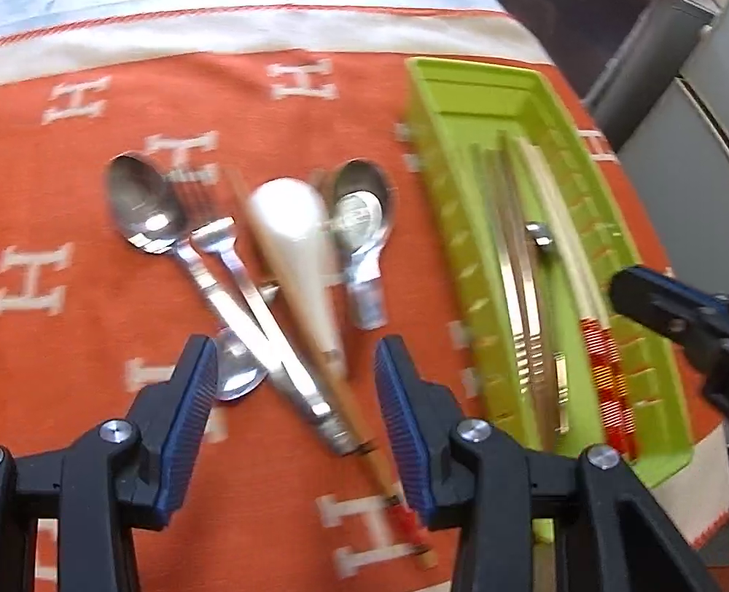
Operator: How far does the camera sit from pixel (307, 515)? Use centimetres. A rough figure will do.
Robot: 20 cm
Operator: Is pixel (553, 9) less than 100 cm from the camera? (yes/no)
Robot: Yes
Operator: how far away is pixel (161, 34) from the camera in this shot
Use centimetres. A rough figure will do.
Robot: 30 cm
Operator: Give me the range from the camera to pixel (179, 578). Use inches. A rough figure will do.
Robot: 7 in
